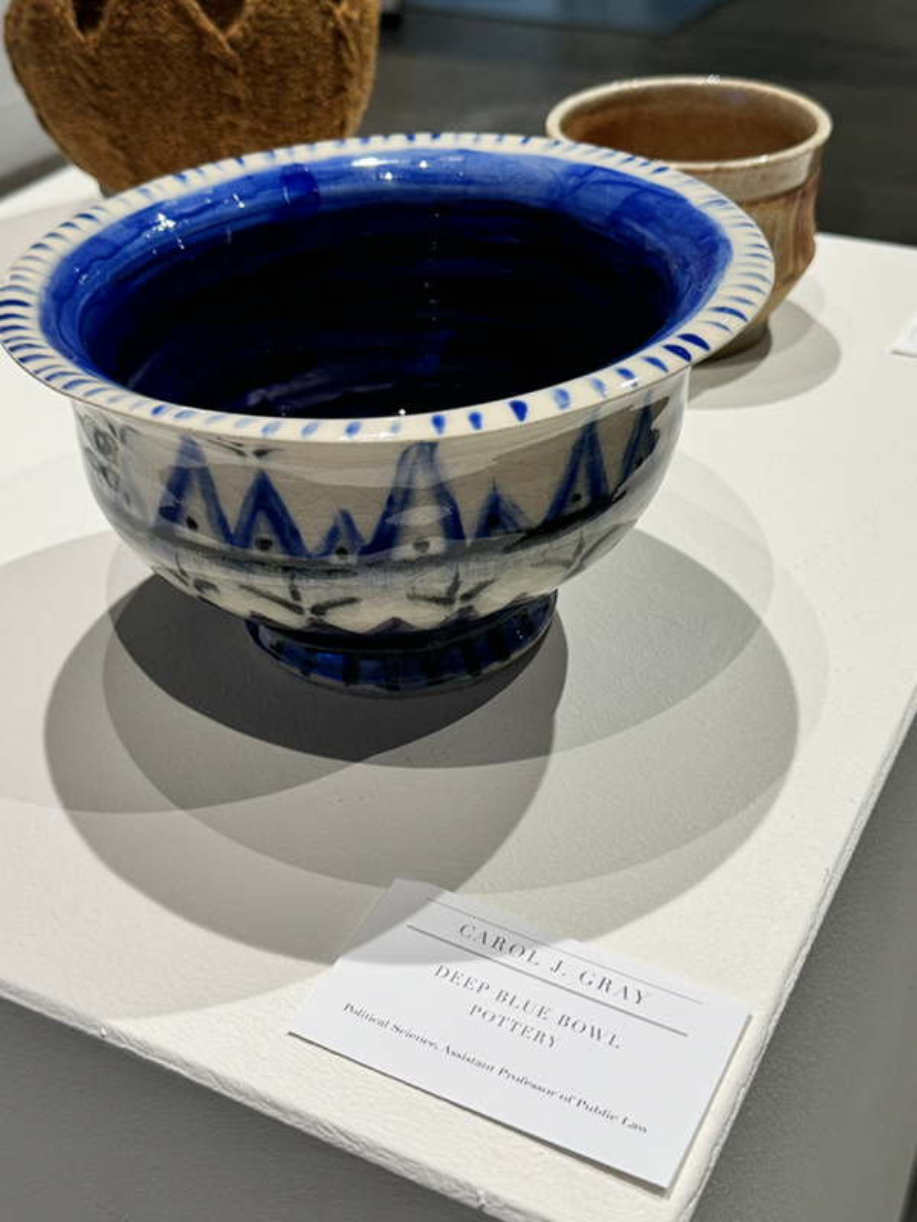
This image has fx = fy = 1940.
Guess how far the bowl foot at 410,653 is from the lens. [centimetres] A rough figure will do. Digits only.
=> 49
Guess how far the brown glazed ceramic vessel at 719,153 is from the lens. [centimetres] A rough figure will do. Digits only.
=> 72
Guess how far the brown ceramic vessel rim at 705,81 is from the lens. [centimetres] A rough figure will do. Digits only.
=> 71
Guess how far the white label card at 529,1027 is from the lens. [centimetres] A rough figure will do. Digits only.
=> 44
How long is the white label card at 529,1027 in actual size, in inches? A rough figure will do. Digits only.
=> 4
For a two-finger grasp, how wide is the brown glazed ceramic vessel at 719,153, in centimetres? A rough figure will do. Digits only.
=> 10
